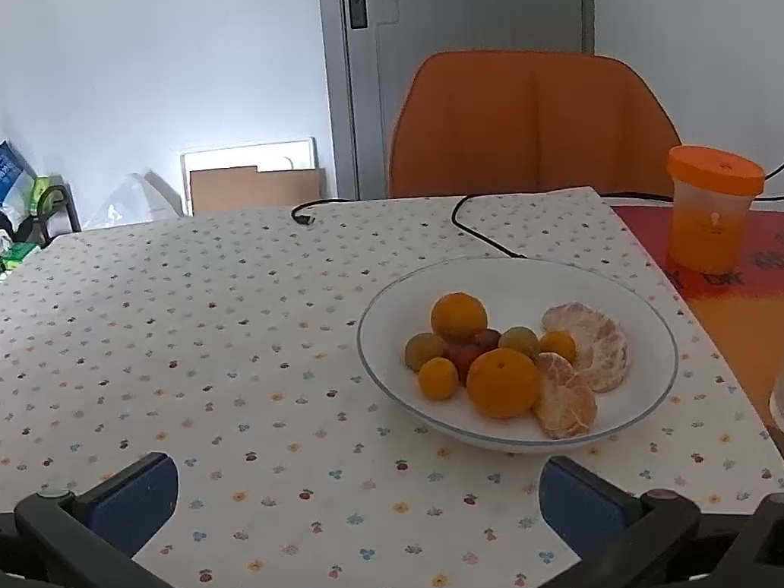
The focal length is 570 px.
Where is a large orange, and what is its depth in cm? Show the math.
Position in the image: (501, 382)
Edge pixels: (466, 384), (539, 384)
Size in the image = 539 - 466 = 73 px
True size ≈ 4.3 cm
Depth = focal length × true size / size in the image = 570 × 4.3 / 73 = 33.6 cm
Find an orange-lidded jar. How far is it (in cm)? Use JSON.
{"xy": [717, 186], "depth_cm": 42.3}
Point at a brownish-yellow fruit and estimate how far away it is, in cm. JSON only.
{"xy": [422, 347], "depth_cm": 36.4}
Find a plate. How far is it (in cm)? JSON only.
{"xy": [514, 289], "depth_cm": 42.1}
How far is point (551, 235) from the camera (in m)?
0.555
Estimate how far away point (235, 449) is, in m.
0.332
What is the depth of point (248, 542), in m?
0.272
